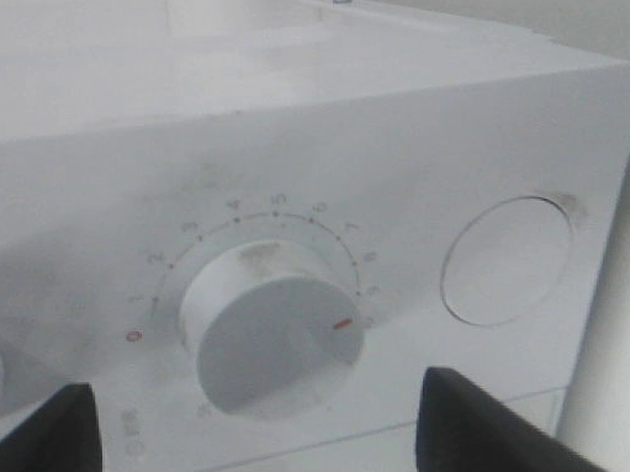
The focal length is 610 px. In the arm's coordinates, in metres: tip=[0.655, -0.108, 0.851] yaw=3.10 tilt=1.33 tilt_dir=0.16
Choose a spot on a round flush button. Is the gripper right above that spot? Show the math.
Round flush button: at (507, 263)
Where the gripper would land: (456, 382)
Gap right in the image ≈ -0.023 m, after correcting for the viewing angle (in raw pixels, the point is right of the landing spot)
Gap up in the image ≈ 0.012 m
Image right, in the arm's axes = (cos(yaw), sin(yaw)) = (cos(3.10), sin(3.10)) = (-0.999, 0.042)
Image up, in the arm's axes = (-sin(yaw), cos(yaw)) = (-0.042, -0.999)
Move = gap right × image right + gap up × image up = -0.023 × (-0.999, 0.042) + 0.012 × (-0.042, -0.999) = (0.022, -0.013) m
Goal = tip + move = (0.655, -0.108) + (0.022, -0.013) = (0.677, -0.121) m
Length of the move = √(0.022² + (-0.013)²) = 0.026 m
Lined up (within 0.02 m)? 0.026 ≥ 0.02, so no
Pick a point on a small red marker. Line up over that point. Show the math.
Small red marker: at (343, 324)
Where the gripper would land: (456, 382)
Gap right in the image ≈ -0.010 m
Gap up in the image ≈ 0.013 m
Image right, in the arm's axes = (cos(yaw), sin(yaw)) = (cos(3.10), sin(3.10)) = (-0.999, 0.042)
Image up, in the arm's axes = (-sin(yaw), cos(yaw)) = (-0.042, -0.999)
Move = gap right × image right + gap up × image up = -0.010 × (-0.999, 0.042) + 0.013 × (-0.042, -0.999) = (0.009, -0.013) m
Goal = tip + move = (0.655, -0.108) + (0.009, -0.013) = (0.664, -0.121) m
Length of the move = √(0.009² + (-0.013)²) = 0.016 m
Already lined up (within 0.02 m)? 0.016 < 0.02, so yes
